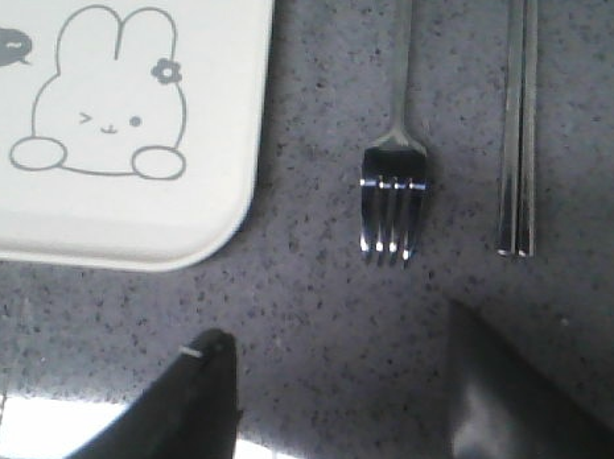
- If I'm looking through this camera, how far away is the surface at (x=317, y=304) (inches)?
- 9.5 in
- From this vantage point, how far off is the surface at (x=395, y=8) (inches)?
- 10.3 in
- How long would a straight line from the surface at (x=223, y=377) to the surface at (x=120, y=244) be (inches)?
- 6.1 in
